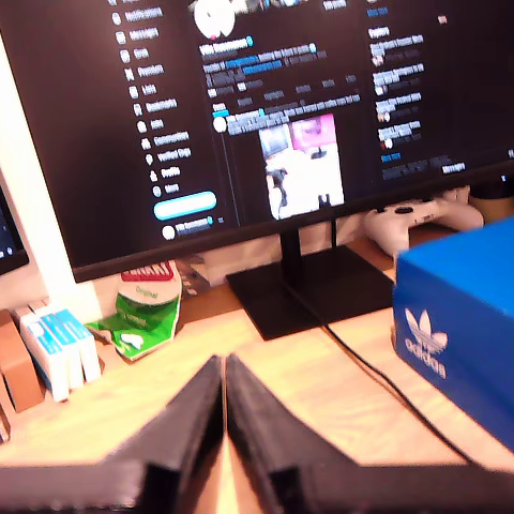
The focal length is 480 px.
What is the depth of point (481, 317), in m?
0.350
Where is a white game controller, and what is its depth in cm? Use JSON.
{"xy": [386, 225], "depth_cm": 67.7}
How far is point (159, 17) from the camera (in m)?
0.447
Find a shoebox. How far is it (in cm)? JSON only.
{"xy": [469, 286], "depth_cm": 36.5}
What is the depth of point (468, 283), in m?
0.370
